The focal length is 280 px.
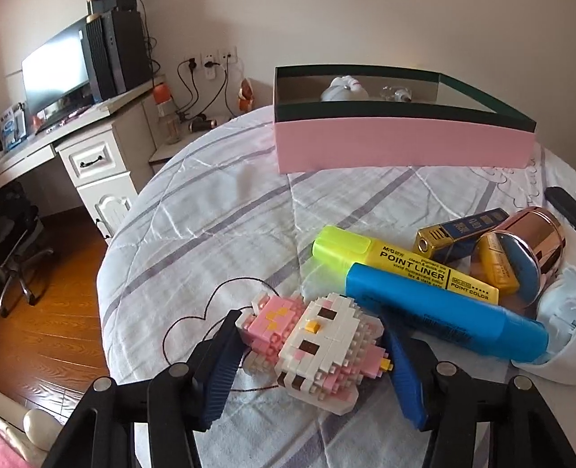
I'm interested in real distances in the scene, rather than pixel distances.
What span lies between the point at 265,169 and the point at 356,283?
0.145 meters

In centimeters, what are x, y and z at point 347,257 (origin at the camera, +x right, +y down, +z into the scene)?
(2.9, 1.2, 13.2)

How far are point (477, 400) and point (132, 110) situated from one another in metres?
1.132

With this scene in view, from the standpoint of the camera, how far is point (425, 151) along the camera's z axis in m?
0.214

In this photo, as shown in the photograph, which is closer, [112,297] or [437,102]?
[112,297]

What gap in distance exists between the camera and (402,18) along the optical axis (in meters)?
0.936

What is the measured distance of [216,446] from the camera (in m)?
0.081

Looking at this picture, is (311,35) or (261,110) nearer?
(261,110)

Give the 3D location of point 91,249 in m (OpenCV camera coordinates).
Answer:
(-1.118, 0.075, 1.277)

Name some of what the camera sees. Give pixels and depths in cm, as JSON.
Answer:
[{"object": "yellow highlighter pen", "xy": [406, 263], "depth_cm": 12.5}, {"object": "pink-and-white brick-built cat toy", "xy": [316, 344], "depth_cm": 8.7}, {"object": "table", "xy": [227, 218], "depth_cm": 18.1}, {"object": "pink open-top cardboard box", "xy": [401, 144], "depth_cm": 21.1}, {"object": "blue highlighter pen", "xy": [442, 317], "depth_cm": 9.7}]

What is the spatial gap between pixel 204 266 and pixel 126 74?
109.9cm

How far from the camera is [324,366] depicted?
8.0cm

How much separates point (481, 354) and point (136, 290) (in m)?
0.182

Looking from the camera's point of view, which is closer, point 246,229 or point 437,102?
point 246,229

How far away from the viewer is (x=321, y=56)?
3.574 feet

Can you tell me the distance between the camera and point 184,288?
14.0cm

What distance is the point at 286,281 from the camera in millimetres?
139

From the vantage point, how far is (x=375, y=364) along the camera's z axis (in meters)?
0.082
